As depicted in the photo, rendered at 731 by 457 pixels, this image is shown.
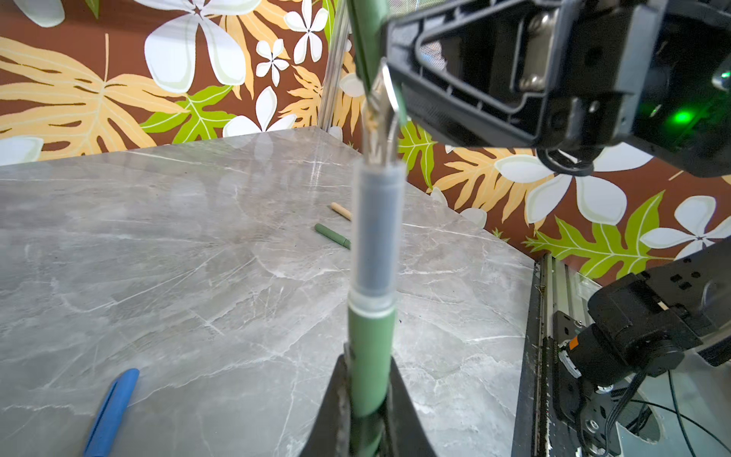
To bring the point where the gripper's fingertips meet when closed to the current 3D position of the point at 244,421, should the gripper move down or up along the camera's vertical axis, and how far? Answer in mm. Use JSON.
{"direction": "down", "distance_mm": 112}

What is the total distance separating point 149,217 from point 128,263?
0.08 m

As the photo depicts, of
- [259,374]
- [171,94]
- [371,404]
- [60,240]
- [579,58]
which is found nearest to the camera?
[371,404]

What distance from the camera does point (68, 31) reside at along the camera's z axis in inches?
13.55

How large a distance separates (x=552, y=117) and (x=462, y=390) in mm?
304

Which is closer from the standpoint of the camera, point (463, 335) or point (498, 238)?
point (463, 335)

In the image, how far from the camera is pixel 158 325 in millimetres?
264

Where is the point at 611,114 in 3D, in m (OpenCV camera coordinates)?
(0.102, -0.043, 0.105)

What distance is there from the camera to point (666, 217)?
48.4cm

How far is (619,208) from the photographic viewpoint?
0.52 m

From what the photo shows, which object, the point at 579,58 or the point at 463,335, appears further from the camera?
the point at 463,335

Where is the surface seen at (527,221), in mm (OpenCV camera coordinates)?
(397, -9, 625)

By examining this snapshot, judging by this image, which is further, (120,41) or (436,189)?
(436,189)

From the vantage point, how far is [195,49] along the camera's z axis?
0.47 m

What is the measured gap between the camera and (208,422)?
0.22m

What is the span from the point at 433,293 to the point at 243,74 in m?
0.58

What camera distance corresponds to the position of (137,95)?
43.5cm

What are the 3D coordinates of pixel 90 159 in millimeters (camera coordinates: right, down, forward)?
(-439, -99, 411)

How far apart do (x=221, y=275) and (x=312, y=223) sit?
170 mm

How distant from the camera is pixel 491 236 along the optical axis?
61.3 cm

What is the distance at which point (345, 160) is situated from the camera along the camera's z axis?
27.20 inches

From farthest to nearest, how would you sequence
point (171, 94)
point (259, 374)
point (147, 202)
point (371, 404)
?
point (171, 94) > point (147, 202) > point (259, 374) > point (371, 404)

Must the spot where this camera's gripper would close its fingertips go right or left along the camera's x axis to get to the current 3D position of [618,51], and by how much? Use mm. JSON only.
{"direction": "right", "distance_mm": 98}

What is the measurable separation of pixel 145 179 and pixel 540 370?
661 mm

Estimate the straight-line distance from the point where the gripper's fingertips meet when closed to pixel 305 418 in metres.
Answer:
0.20

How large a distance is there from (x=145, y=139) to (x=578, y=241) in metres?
0.92

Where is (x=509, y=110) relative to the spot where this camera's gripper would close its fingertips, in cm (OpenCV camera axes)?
(6.4, -9.8, 1.8)
